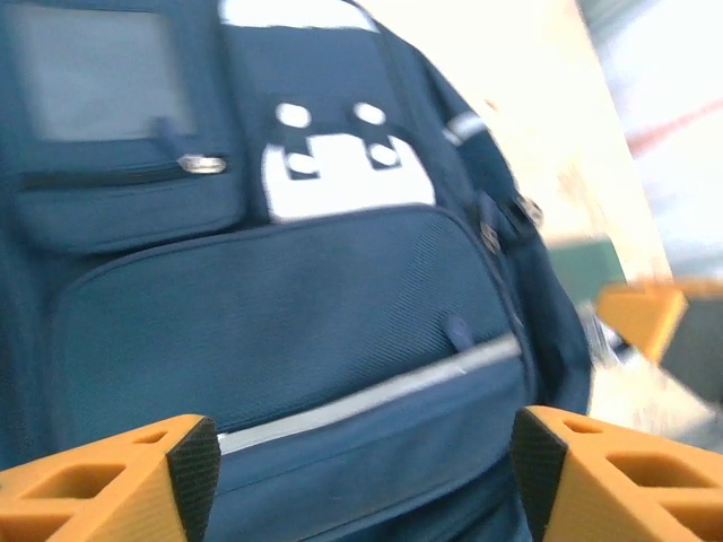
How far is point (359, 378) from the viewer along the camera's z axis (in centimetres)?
23.3

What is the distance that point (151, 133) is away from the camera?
0.247m

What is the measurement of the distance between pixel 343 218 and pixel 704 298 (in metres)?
0.188

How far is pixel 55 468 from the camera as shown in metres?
0.069

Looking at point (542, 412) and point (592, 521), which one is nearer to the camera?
point (592, 521)

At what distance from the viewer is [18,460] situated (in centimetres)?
18.2

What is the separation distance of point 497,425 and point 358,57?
274 millimetres

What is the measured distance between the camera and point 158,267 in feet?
0.752

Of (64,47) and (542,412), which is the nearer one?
(542,412)

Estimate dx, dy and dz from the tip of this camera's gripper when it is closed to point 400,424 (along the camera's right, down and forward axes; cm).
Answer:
(2.2, 4.6, 13.3)

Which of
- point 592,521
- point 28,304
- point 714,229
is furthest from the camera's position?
point 714,229

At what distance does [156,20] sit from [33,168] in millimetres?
117

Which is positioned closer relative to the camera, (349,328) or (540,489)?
(540,489)

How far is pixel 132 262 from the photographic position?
8.82 inches

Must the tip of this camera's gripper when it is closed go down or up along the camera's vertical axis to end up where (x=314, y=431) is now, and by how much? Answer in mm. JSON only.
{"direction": "down", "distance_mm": 48}

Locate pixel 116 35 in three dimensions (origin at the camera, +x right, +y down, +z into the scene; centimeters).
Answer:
(-13.7, -13.3, 24.9)

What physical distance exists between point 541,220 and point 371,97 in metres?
0.285

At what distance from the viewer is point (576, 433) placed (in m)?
0.076

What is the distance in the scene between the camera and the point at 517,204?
12.96 inches

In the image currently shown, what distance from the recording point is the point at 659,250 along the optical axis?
25.39 inches

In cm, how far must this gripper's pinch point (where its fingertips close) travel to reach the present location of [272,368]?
14.3

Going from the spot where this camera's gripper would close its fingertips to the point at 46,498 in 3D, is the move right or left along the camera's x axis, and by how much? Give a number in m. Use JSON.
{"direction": "left", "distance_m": 0.045}

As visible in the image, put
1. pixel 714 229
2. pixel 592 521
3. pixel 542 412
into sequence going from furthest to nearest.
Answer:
pixel 714 229
pixel 542 412
pixel 592 521

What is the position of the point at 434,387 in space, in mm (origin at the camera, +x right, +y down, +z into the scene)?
(41, 64, 235)

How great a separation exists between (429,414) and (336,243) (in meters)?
0.108

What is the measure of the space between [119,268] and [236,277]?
58 millimetres

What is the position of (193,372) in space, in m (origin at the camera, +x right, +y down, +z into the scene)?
(-0.082, 0.052, 0.220)
